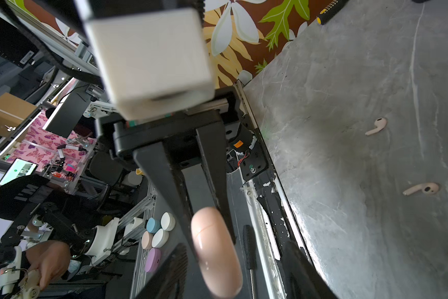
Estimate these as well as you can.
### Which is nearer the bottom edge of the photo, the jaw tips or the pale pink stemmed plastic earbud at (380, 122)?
The jaw tips are closer to the bottom edge than the pale pink stemmed plastic earbud at (380, 122).

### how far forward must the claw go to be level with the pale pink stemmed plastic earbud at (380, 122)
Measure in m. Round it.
0.21 meters from the fingertips.

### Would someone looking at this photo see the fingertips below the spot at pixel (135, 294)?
No.

